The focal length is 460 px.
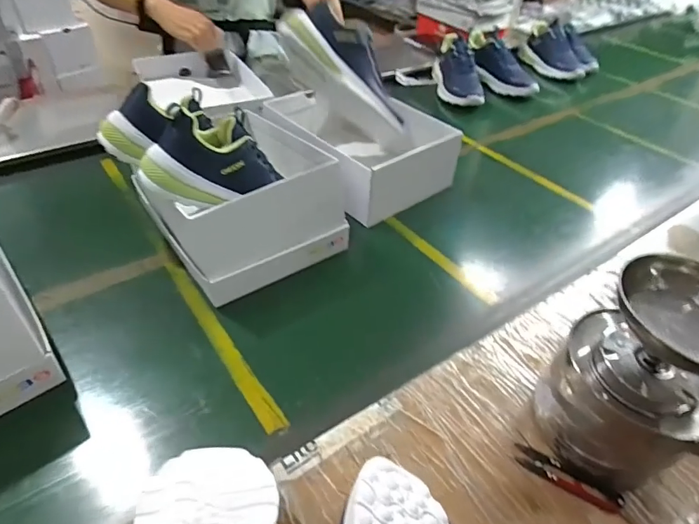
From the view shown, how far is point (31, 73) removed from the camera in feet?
4.966

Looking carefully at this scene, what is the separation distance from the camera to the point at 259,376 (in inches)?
21.65

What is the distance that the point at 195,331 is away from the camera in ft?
1.980

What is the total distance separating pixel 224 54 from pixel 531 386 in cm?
106.8

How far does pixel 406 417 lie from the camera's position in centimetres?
49.0

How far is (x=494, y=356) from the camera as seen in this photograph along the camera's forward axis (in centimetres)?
56.2

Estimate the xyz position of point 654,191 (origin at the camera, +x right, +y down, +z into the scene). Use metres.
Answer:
(0.745, -0.173, 1.132)

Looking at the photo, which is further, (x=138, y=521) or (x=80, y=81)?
(x=80, y=81)

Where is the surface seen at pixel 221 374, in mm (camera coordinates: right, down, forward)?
(-156, 137, 555)

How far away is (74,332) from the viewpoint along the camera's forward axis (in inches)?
22.85

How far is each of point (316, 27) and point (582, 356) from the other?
2.005 feet

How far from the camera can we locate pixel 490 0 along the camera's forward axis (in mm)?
1434

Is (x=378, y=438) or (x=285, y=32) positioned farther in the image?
(x=285, y=32)

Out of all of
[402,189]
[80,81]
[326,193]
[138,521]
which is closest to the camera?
[138,521]

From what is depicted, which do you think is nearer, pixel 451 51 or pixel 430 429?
pixel 430 429

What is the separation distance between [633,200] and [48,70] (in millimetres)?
2168

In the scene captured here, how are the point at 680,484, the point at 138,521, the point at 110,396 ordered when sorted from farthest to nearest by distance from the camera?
the point at 110,396, the point at 680,484, the point at 138,521

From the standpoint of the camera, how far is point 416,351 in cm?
61.5

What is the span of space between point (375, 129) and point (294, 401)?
0.693m

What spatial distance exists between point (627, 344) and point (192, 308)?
0.514 m

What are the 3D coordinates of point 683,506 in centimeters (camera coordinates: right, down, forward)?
(32.1, 23.6, 44.6)

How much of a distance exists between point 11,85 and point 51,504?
4.550 feet

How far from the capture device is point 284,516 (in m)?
0.411
